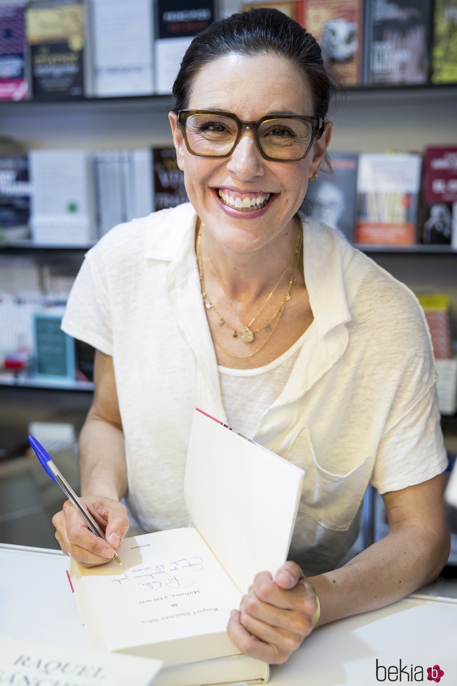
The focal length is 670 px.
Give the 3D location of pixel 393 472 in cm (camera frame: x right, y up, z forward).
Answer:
(27, -21, 109)

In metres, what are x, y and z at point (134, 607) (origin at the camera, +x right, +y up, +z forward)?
(-0.11, -0.30, 0.76)

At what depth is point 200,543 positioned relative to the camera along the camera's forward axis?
2.93ft

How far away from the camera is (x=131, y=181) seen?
2270 mm

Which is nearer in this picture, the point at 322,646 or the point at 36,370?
the point at 322,646

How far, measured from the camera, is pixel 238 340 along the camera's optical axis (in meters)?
1.20

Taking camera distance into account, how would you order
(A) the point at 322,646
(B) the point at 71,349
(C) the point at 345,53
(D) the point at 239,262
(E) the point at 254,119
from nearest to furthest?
(A) the point at 322,646, (E) the point at 254,119, (D) the point at 239,262, (C) the point at 345,53, (B) the point at 71,349

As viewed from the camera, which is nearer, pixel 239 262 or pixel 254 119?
pixel 254 119

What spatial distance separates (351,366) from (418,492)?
0.75 feet

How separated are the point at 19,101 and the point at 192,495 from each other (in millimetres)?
1813

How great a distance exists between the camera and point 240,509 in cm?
81

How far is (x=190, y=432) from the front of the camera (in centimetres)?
103

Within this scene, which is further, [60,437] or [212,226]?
[60,437]

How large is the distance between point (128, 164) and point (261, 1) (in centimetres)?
66

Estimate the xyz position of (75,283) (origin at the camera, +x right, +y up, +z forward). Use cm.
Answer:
(-30, 12, 131)

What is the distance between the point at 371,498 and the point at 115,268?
1.21 m

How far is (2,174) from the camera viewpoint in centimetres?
240

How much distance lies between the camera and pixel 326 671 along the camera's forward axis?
2.44 ft

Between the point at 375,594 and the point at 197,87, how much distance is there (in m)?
0.78

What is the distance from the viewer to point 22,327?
245 cm

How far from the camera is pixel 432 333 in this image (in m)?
2.06

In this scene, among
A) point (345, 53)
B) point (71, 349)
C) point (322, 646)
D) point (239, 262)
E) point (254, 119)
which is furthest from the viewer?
point (71, 349)

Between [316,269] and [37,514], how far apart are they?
1.56m
